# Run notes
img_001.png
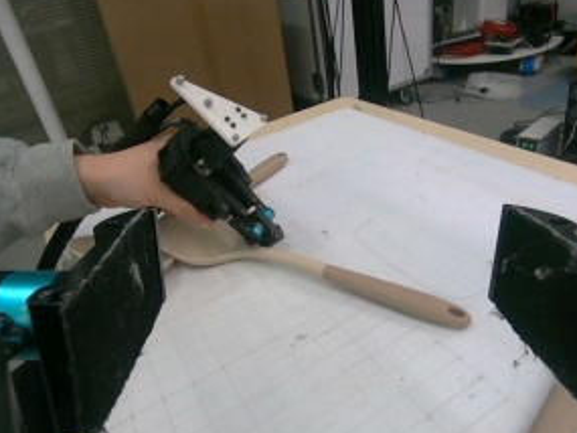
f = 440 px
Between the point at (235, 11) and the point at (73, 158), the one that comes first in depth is the point at (73, 158).
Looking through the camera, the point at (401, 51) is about 235.1 cm away.
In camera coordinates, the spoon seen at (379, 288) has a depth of 36.0 cm.
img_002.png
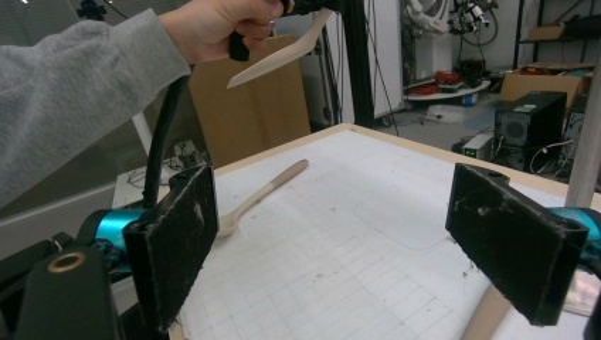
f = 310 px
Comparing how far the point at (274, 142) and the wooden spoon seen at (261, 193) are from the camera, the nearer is the wooden spoon seen at (261, 193).
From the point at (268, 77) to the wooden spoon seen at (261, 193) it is 157.2 cm.
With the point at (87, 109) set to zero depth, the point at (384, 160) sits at 32.0 cm.
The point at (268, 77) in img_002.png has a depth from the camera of 200.0 cm.
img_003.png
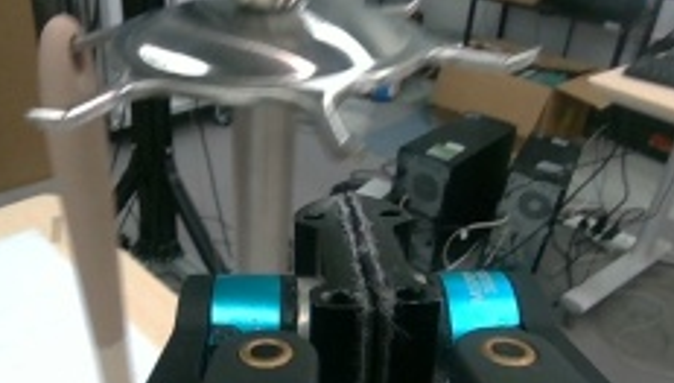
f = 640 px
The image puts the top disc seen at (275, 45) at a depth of 15.7 cm.
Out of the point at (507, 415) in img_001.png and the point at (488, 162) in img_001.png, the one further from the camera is the point at (488, 162) in img_001.png.
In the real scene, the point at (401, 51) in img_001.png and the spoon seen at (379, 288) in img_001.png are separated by 226.5 cm, point to point.
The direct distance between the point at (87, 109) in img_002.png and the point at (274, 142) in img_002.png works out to 185.8 cm.
